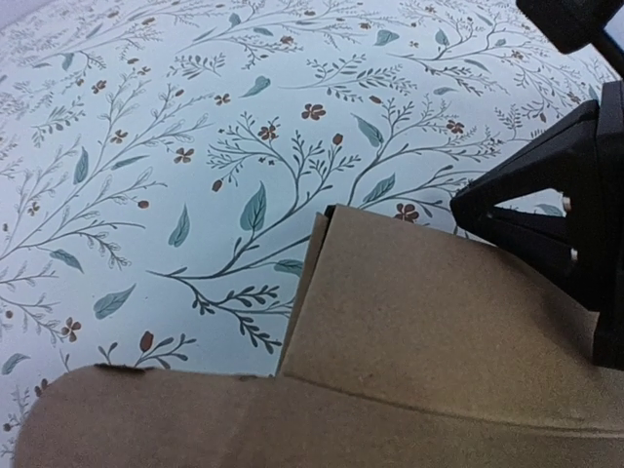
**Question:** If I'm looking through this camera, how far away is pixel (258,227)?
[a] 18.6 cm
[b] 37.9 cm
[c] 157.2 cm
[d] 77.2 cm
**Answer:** [a] 18.6 cm

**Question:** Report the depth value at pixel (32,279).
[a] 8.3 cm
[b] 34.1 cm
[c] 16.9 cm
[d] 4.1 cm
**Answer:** [c] 16.9 cm

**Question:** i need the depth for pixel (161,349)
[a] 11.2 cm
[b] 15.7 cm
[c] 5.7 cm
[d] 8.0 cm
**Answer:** [b] 15.7 cm

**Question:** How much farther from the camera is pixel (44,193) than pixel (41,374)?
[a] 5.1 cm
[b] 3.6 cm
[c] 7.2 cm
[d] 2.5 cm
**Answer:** [a] 5.1 cm

